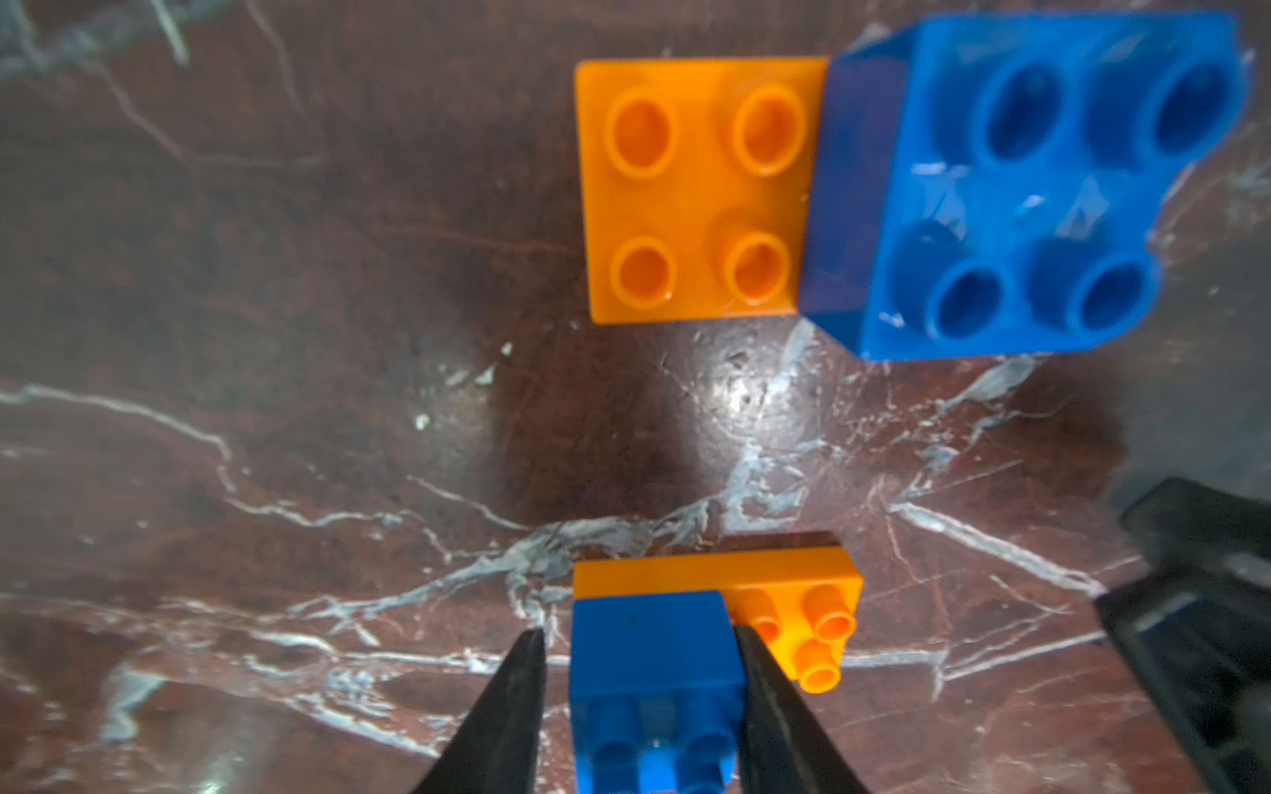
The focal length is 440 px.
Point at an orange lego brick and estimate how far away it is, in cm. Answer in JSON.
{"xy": [695, 133], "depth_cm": 5.8}
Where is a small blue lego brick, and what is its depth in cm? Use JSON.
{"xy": [655, 665], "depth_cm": 8.0}
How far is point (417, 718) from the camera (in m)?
0.120
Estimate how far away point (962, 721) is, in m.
0.142
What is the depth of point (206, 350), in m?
0.075
